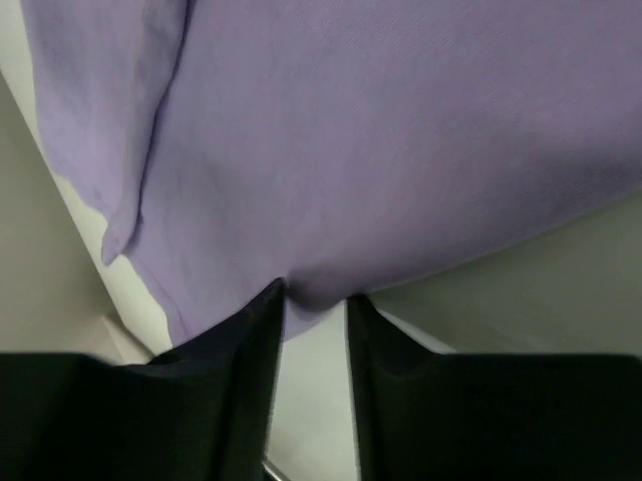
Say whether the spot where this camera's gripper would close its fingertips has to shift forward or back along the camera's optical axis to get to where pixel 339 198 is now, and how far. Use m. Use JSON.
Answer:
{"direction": "back", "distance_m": 0.023}

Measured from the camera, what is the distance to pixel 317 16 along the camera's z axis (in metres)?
0.104

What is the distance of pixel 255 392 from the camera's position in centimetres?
9.6

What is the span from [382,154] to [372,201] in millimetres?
15

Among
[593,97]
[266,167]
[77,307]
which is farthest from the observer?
[77,307]

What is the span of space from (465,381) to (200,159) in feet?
0.555

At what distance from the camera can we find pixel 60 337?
0.513 m

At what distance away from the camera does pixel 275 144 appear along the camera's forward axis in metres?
0.137

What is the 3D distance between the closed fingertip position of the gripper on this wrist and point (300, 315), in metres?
0.025

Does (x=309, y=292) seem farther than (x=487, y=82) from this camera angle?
Yes

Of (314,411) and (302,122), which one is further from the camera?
(314,411)

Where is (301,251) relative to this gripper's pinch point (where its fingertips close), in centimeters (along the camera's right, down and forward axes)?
(-0.5, -1.4, 0.0)

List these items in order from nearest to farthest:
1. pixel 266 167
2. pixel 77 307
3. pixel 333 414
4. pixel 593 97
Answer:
pixel 593 97, pixel 266 167, pixel 333 414, pixel 77 307

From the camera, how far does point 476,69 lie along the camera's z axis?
0.268 feet

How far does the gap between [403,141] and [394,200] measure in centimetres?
1.7

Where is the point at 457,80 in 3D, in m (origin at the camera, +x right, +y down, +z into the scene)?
(0.028, -0.034, 0.085)

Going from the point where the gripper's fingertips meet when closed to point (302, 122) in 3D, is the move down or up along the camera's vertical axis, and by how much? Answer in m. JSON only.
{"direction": "up", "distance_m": 0.055}

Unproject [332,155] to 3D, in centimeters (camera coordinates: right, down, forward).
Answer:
(0.1, -2.5, 12.0)

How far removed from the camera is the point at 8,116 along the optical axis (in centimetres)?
40.4

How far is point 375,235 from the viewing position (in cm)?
12.1

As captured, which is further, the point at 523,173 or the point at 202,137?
the point at 202,137

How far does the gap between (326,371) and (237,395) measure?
0.405 ft

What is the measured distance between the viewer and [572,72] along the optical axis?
71 millimetres

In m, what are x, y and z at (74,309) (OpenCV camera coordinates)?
(-0.338, 0.095, 0.516)

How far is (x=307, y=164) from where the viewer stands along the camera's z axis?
130 mm

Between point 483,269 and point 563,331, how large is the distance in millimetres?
24

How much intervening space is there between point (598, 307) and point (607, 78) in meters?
0.050
